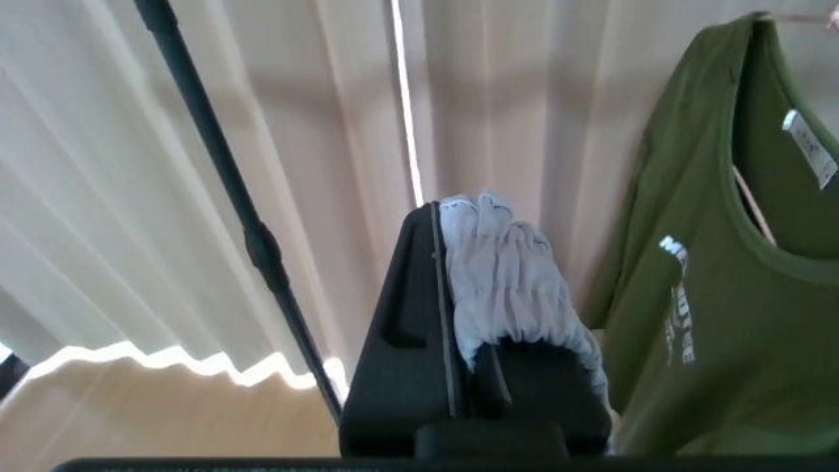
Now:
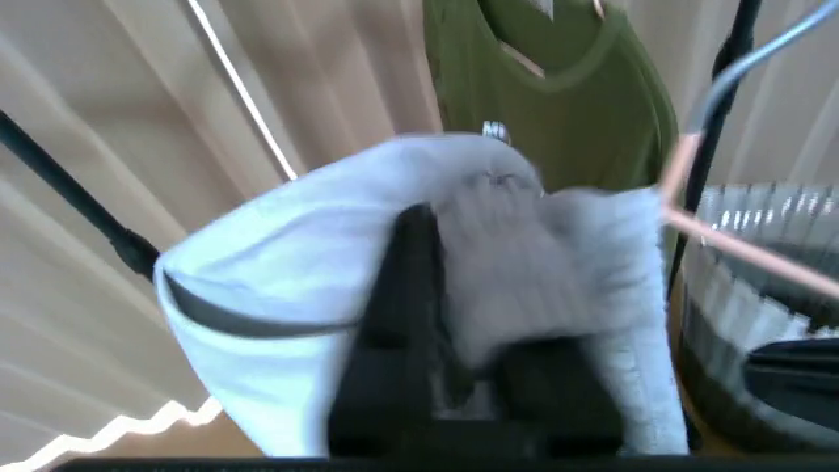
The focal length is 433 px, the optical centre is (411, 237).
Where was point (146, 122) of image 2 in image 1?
[306, 111]
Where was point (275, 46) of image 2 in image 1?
[456, 78]
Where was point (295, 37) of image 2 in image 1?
[478, 74]
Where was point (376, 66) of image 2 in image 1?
[550, 128]
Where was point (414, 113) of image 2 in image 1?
[566, 184]
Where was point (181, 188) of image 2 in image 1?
[312, 179]
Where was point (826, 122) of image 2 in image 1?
out of view
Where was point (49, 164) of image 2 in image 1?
[219, 147]
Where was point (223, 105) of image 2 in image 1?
[383, 118]
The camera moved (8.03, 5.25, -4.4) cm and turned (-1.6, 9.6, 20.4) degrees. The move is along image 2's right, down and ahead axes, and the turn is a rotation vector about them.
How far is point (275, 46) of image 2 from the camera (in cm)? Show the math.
In image 1: (456, 78)
Lens distortion: small
Without the rotation = (456, 78) rotated by (1.6, -9.6, -20.4) degrees = (323, 70)
Parallax in x = 323 - 275 = 48 px
Pixels from centre = 323 - 411 = -88 px
Depth = (focal length × move right - pixels from centre × move ahead) / parallax = (433 × 8.03 - (-88) × (-4.4)) / 48 = (3476.99 - 387.2) / 48 = 3089.79 / 48 = 64.4 cm
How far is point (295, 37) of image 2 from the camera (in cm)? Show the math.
In image 1: (478, 74)
Lens distortion: small
Without the rotation = (478, 74) rotated by (1.6, -9.6, -20.4) degrees = (343, 60)
Parallax in x = 343 - 295 = 48 px
Pixels from centre = 343 - 411 = -68 px
Depth = (focal length × move right - pixels from centre × move ahead) / parallax = (433 × 8.03 - (-68) × (-4.4)) / 48 = (3476.99 - 299.2) / 48 = 3177.79 / 48 = 66.2 cm
